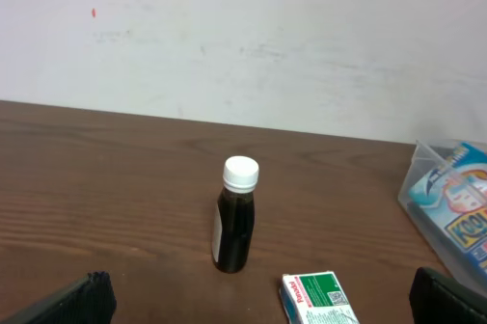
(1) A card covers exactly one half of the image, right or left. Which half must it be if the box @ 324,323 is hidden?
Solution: right
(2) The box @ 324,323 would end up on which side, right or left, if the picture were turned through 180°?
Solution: left
